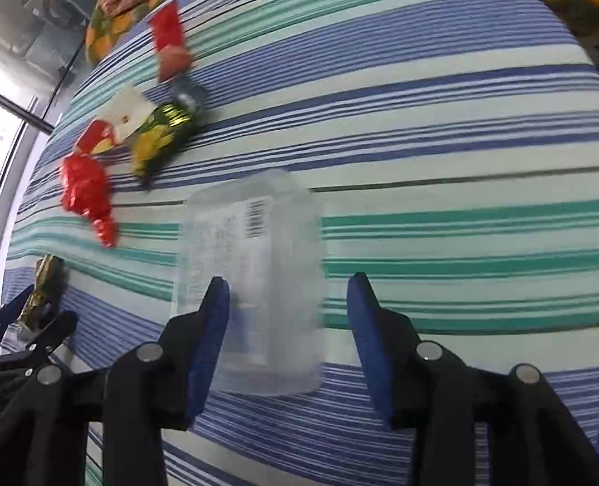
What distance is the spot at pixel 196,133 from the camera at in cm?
22.3 cm
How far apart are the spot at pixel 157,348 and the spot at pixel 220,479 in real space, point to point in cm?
11.1 cm
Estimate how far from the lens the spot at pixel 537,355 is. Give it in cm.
9.8 cm
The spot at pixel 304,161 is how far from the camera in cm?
17.2 cm
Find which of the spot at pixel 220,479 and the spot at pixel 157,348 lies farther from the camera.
The spot at pixel 220,479
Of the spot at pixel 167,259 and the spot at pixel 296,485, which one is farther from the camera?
The spot at pixel 167,259
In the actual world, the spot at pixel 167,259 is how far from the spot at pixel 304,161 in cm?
10.1 cm
